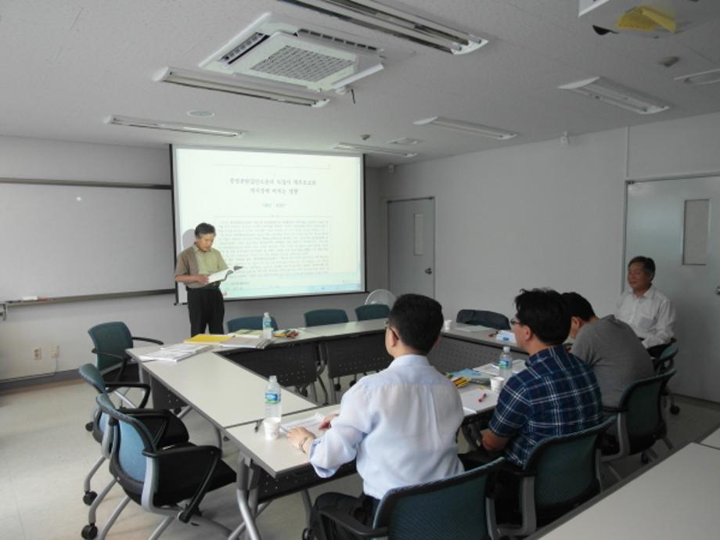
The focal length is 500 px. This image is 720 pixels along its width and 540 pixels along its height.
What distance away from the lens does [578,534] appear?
139 centimetres

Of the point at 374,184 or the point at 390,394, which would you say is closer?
the point at 390,394

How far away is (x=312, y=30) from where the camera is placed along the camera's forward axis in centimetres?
254

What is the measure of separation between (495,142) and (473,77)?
2.58m

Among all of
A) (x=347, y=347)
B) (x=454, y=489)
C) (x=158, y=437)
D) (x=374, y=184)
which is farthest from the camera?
(x=374, y=184)

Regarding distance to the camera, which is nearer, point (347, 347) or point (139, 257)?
point (347, 347)

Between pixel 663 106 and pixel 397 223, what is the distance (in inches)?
165

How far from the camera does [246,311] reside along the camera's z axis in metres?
6.59

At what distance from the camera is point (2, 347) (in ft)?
17.0

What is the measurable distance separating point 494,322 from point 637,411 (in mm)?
2047

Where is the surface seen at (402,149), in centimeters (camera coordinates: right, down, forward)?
(54, -151, 630)

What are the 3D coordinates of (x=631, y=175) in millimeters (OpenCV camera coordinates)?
(2717, -945, 5027)

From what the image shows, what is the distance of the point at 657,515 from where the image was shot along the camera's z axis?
149 cm

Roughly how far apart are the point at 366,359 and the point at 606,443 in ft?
7.06

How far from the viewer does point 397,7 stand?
7.66 ft

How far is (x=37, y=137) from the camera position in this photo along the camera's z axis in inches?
205

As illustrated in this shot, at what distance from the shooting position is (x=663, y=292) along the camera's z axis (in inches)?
193

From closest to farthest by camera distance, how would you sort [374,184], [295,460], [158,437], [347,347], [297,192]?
[295,460] → [158,437] → [347,347] → [297,192] → [374,184]

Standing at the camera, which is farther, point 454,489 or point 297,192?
point 297,192

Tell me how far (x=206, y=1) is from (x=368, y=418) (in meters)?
1.94

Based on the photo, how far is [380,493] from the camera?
1.61 m

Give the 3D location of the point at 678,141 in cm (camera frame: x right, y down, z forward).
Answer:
(298, -120, 468)

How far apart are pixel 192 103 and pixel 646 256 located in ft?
14.6
